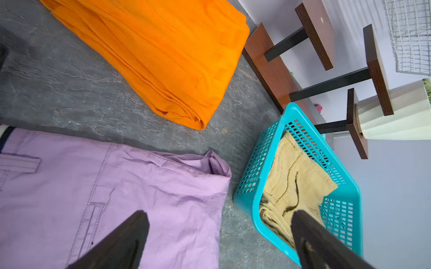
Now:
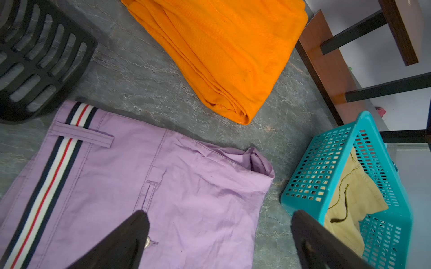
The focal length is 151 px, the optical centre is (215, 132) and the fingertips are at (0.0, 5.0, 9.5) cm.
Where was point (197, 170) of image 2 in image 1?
[152, 181]
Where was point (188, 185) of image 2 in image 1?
[143, 199]
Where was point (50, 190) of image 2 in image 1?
out of view
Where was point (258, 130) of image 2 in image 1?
[215, 133]
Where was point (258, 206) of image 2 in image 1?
[220, 207]
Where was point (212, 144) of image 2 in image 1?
[168, 153]
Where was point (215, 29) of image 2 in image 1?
[160, 38]
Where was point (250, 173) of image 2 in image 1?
[208, 176]
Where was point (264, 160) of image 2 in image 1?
[222, 162]
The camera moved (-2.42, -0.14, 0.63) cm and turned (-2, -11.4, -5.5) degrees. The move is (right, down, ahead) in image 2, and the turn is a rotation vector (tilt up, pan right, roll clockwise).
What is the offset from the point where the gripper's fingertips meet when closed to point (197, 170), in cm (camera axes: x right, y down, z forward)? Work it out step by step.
Match in image 1: (152, 181)
Lens distortion: small
Corrected for the turn = (152, 181) rotated by (2, 11.4, 5.5) degrees = (182, 168)
Disparity in x = 182 − 197 = -15 px
Pixels from centre = 182 − 215 = -33 px
Depth = (focal length × move right − pixels from centre × move ahead) / disparity = (151 × (-2.42) − (-33) × 0.63) / (-15) = (-365.42 − (-20.79)) / (-15) = -344.63 / (-15) = 23.0 cm
Right of the camera ≈ -2.8 cm
Down from the camera ≈ 5.3 cm
From the fingertips = (right, down, depth) − fingertips = (-2.8, 5.3, 23.0) − (0.0, 5.0, 9.5) = (-2.8, 0.3, 13.5) cm
Would the fingertips close on that exact spot? no
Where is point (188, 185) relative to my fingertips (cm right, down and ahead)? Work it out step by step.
Match in image 1: (143, 199)
Lens distortion: small
Corrected for the turn = (143, 199) rotated by (2, 11.4, 5.5) degrees = (173, 183)
Disparity in x = 173 − 188 = -15 px
Pixels from centre = 173 − 215 = -42 px
Depth = (focal length × move right − pixels from centre × move ahead) / disparity = (151 × (-2.42) − (-42) × 0.63) / (-15) = (-365.42 − (-26.46)) / (-15) = -338.96 / (-15) = 22.6 cm
Right of the camera ≈ -4.0 cm
Down from the camera ≈ 7.4 cm
From the fingertips = (right, down, depth) − fingertips = (-4.0, 7.4, 22.6) − (0.0, 5.0, 9.5) = (-4.0, 2.4, 13.1) cm
Would the fingertips close on that exact spot? no
